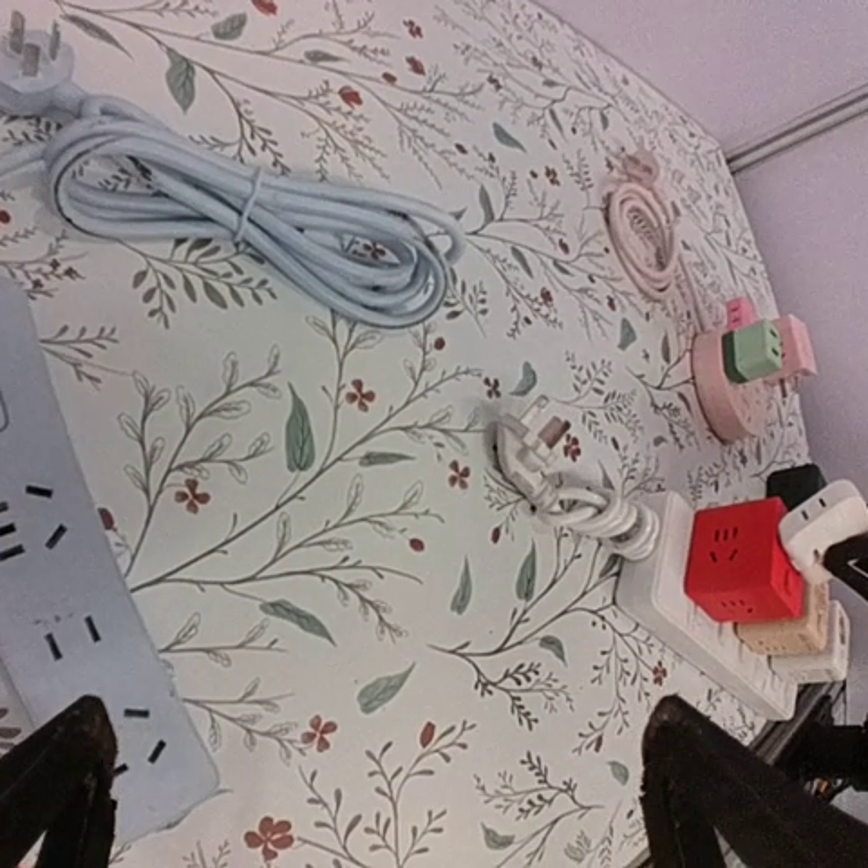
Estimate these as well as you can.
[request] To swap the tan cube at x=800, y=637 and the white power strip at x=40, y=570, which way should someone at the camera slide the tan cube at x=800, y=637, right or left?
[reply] left
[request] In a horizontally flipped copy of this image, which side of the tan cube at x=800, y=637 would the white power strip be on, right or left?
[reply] right
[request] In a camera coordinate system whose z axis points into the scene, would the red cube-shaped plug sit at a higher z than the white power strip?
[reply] yes
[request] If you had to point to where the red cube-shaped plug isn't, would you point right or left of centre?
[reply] left
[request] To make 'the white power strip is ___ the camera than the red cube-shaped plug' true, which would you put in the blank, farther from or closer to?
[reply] closer to
